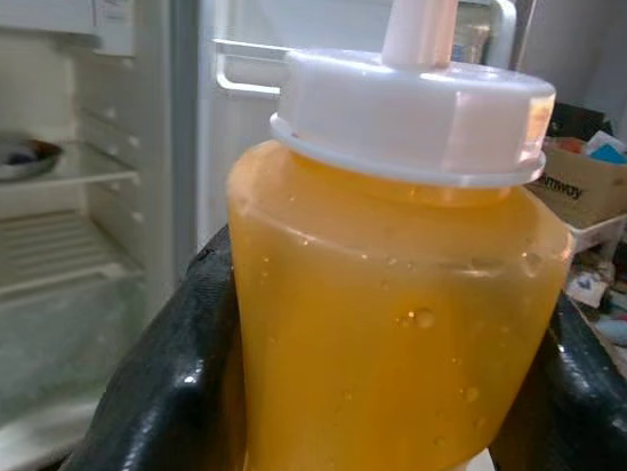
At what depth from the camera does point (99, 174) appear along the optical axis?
719 millimetres

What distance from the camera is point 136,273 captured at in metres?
0.789

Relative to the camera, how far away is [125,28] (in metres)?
0.629

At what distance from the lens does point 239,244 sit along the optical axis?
6.1 centimetres

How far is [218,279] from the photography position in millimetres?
67

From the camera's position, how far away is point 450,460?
0.211 ft

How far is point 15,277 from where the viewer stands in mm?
695

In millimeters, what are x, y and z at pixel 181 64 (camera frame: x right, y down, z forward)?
(-168, -217, 587)

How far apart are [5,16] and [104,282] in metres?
0.392

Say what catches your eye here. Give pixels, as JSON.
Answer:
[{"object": "bottle", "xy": [394, 319]}]

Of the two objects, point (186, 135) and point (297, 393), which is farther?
point (186, 135)

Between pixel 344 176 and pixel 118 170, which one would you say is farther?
pixel 118 170

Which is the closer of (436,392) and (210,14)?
(436,392)

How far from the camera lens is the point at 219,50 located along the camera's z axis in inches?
19.80

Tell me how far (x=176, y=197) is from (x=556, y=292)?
0.664 m

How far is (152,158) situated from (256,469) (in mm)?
670

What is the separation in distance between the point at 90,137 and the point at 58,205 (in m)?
0.162

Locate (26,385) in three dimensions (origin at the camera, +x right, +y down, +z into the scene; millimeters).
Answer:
(-449, 235, 745)
